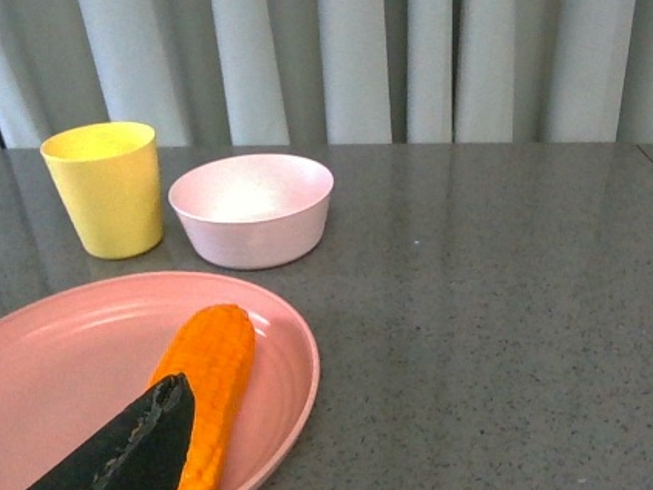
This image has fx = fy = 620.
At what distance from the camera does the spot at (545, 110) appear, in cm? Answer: Looks like 65.1 centimetres.
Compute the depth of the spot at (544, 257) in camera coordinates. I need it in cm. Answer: Roughly 44.1 centimetres from the viewpoint.
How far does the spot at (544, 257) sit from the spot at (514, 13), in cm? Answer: Estimated: 27.0 centimetres.
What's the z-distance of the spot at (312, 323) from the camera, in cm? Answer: 38.3 centimetres from the camera.
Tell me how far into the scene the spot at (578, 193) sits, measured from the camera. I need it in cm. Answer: About 53.1 centimetres from the camera.
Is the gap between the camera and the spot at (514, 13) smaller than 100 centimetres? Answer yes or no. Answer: yes
